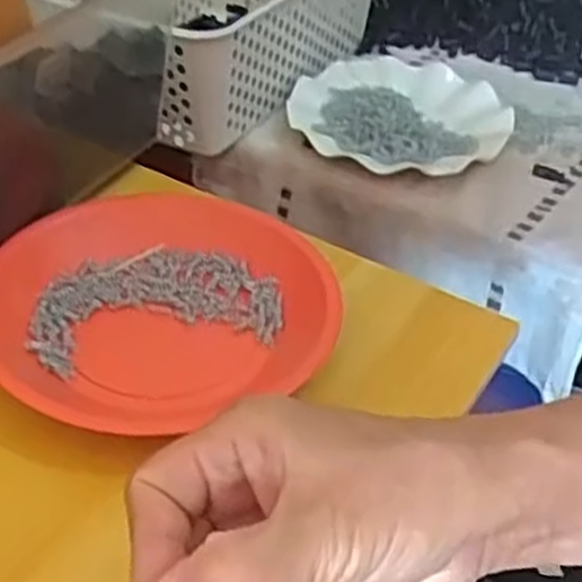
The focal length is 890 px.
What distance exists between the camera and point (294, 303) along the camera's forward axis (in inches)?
19.98

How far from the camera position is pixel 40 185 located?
22.26 inches

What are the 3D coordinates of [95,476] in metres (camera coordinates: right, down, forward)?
(-0.091, 0.086, 0.409)

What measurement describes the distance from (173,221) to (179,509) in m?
0.310

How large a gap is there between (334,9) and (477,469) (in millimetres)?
625

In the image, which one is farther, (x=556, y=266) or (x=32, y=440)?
(x=556, y=266)

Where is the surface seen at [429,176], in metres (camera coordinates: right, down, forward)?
(0.105, -0.087, 0.678)

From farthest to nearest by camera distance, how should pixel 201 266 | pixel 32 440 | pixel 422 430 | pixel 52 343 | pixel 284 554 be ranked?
pixel 201 266, pixel 52 343, pixel 32 440, pixel 422 430, pixel 284 554

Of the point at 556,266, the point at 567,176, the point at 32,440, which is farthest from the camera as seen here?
the point at 567,176

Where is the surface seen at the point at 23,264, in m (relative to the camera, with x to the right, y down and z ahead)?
(-0.154, -0.015, 0.508)

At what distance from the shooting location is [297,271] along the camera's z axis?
0.521 metres

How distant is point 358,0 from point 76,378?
541 mm

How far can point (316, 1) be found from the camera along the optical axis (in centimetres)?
76.7

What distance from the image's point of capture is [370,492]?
0.255 meters

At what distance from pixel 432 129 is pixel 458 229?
12.2cm

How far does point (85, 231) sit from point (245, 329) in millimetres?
122

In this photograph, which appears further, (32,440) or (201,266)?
(201,266)

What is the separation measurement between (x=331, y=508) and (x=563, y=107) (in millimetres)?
638

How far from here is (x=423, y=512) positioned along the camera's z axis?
256 millimetres

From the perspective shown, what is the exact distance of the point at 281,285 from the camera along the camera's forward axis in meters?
0.519

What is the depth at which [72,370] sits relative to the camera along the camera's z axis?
471 millimetres

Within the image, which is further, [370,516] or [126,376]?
[126,376]

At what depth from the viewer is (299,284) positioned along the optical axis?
1.686 ft
